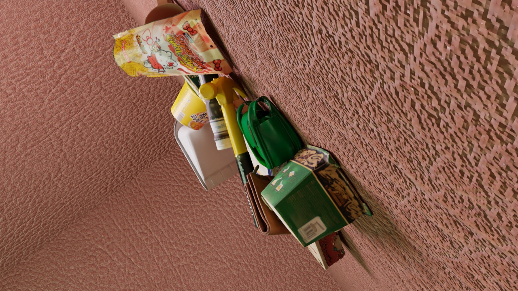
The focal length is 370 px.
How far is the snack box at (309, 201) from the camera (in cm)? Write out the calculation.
Opposite edges: (288, 161), (337, 231)
True span: about 12.5 cm
Apparent span = sqrt((337 - 288)^2 + (231 - 161)^2) = 85 px
Depth = focal length * true span / apparent span = 370 * 12.5 / 85 = 54.4 cm
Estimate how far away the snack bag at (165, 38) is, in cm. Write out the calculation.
Opposite edges: (113, 57), (222, 53)
True span: about 19.4 cm
Apparent span = sqrt((222 - 113)^2 + (57 - 53)^2) = 109 px
Depth = focal length * true span / apparent span = 370 * 19.4 / 109 = 65.9 cm
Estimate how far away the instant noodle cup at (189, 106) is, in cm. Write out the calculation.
Opposite edges: (180, 89), (207, 122)
True span: about 12.8 cm
Apparent span = sqrt((207 - 180)^2 + (122 - 89)^2) = 43 px
Depth = focal length * true span / apparent span = 370 * 12.8 / 43 = 110.1 cm
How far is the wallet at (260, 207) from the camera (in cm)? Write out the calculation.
Opposite edges: (257, 166), (278, 234)
True span: about 12.4 cm
Apparent span = sqrt((278 - 257)^2 + (234 - 166)^2) = 71 px
Depth = focal length * true span / apparent span = 370 * 12.4 / 71 = 64.6 cm
